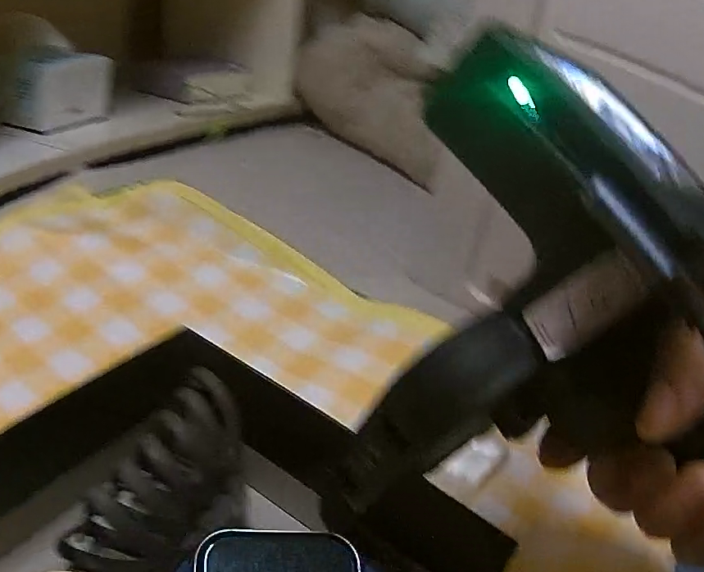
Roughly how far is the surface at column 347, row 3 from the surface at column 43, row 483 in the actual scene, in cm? Approximately 95.8 cm.
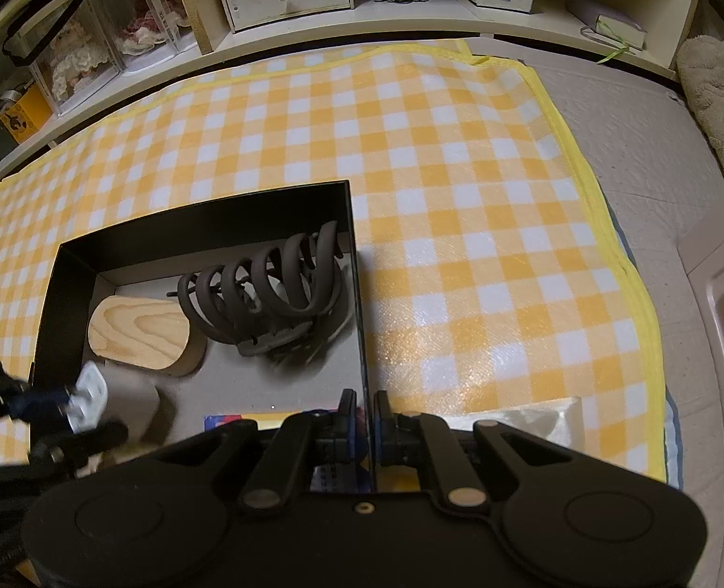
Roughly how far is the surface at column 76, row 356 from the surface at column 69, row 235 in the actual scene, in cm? Approximately 15.5 cm.
